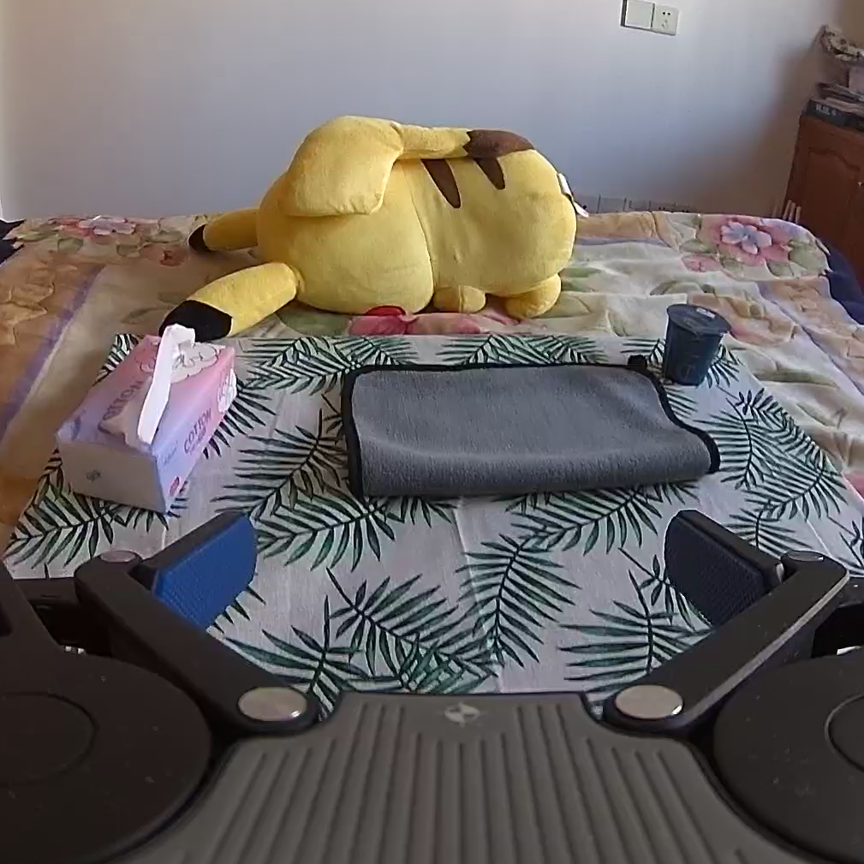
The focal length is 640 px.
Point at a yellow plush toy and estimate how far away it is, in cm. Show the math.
Location: (417, 226)
Edges: (364, 117), (374, 313)
Apparent size = √((374 - 364)² + (313 - 117)²) = 196 px
Physical size ≈ 22.9 cm
Depth = focal length × physical size / apparent size = 640 × 22.9 / 196 = 74.8 cm
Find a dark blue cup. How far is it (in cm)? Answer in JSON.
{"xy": [693, 343], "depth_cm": 60.7}
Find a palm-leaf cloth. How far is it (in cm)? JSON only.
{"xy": [460, 573], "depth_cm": 39.4}
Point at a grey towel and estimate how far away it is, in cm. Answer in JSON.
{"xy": [524, 429], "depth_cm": 52.0}
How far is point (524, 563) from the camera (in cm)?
40.8
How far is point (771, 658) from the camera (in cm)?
6.8
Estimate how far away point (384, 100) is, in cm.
158.6
